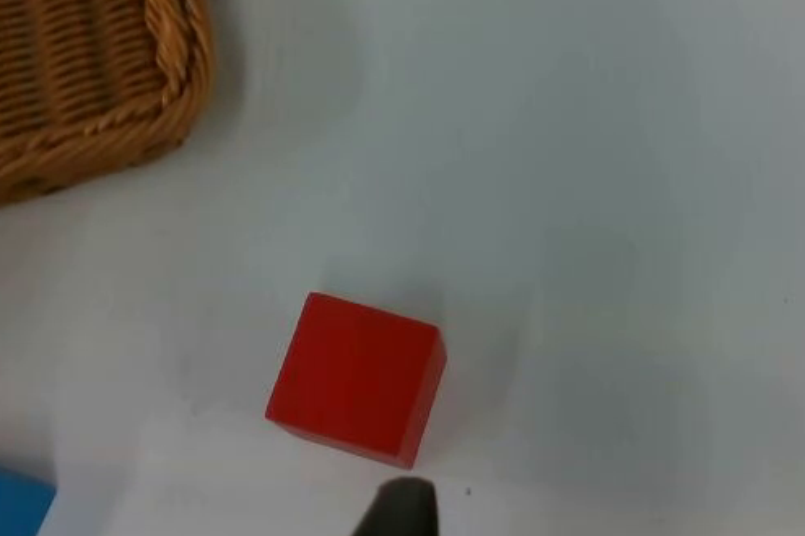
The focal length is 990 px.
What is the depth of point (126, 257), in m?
0.415
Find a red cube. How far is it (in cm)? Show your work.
Location: (353, 379)
Edges: (336, 448), (382, 311)
Apparent span = sqrt((382 - 336)^2 + (448 - 311)^2) = 145 px
Physical span: about 5.1 cm
Depth = focal length * physical span / apparent span = 990 * 5.1 / 145 = 34.8 cm
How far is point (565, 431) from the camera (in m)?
0.389
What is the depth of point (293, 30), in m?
0.447
